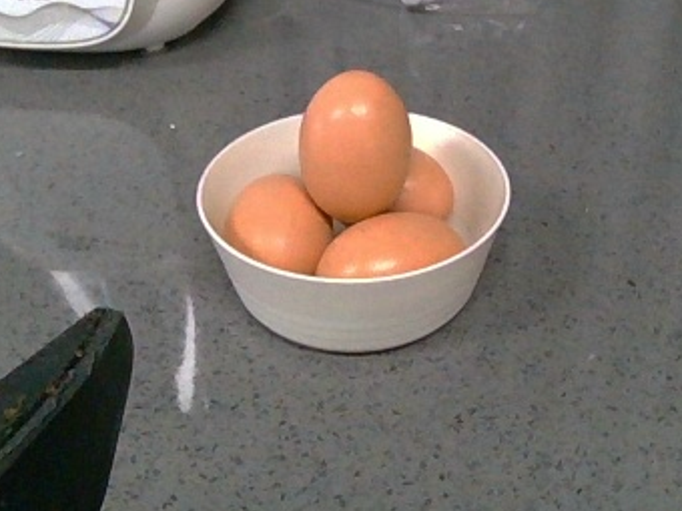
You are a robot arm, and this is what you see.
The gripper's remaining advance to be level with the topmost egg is 177 millimeters.
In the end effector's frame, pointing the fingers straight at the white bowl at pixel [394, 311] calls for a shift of 2 millimeters left and 115 millimeters down.
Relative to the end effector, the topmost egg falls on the left.
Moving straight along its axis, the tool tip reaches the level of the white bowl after 134 millimeters.
